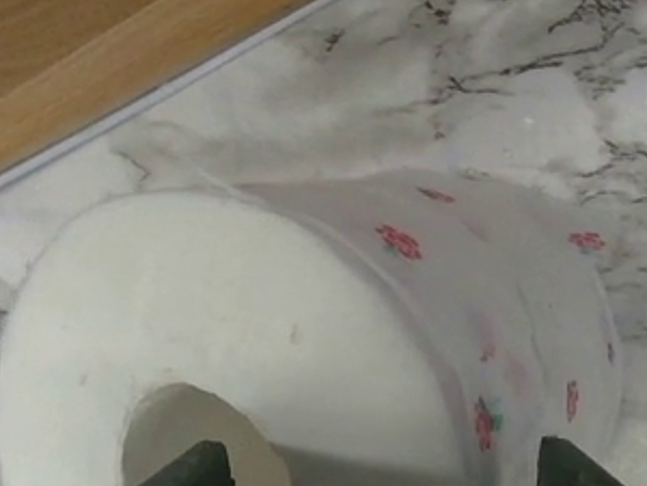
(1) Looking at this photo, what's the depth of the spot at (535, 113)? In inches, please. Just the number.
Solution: 9.1
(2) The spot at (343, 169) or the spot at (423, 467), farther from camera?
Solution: spot at (343, 169)
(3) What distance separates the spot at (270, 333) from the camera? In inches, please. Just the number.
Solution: 5.5
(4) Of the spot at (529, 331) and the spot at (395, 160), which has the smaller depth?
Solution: spot at (529, 331)
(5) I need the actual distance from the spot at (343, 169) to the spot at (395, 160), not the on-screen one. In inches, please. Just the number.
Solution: 0.7
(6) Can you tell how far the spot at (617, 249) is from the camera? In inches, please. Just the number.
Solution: 8.8
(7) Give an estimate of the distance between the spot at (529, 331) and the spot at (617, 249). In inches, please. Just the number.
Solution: 2.6
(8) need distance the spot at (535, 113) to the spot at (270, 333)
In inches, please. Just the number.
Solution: 4.9
